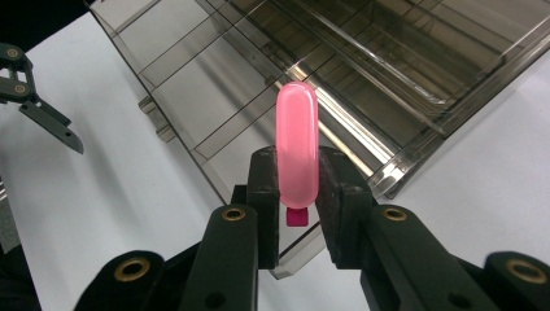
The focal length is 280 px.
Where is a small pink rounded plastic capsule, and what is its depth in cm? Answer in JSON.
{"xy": [297, 147], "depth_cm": 8.9}
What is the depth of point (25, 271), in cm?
24.4
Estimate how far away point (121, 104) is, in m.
0.285
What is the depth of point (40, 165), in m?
0.273
